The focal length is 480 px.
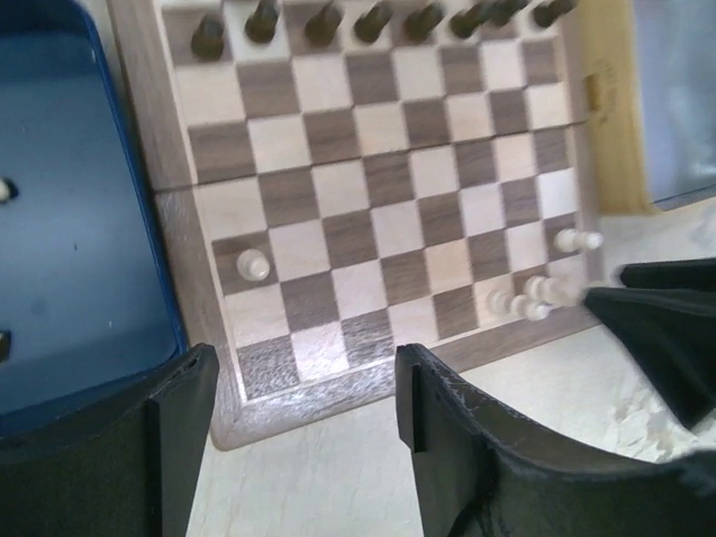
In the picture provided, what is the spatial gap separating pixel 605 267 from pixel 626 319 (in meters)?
0.162

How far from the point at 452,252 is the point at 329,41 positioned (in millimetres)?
142

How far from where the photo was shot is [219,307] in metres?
0.252

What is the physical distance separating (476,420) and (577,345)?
333 millimetres

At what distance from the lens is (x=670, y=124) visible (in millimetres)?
400

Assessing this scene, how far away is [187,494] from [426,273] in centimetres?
21.0

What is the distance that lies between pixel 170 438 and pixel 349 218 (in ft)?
0.632

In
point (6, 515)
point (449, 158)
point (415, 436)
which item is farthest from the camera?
point (449, 158)

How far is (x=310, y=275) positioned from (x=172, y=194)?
0.084 m

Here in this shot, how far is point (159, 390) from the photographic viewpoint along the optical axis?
0.098m

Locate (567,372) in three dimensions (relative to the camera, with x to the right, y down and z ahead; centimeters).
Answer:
(16.3, 8.1, 38.1)

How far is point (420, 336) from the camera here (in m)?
0.300

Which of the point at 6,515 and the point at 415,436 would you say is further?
the point at 415,436

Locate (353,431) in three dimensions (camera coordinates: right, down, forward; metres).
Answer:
(-0.003, 0.107, 0.315)

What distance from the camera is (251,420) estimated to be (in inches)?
10.35

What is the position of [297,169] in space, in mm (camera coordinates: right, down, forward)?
(-33, -54, 263)

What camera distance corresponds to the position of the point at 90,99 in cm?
24.3

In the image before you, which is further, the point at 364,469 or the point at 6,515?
the point at 364,469

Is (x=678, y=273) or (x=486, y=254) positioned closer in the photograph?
(x=678, y=273)

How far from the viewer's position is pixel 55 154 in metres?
0.239

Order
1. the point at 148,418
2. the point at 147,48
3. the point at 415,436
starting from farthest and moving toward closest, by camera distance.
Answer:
the point at 147,48, the point at 415,436, the point at 148,418

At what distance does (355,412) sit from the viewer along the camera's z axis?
31.5 centimetres

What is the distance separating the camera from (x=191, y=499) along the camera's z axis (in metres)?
0.116
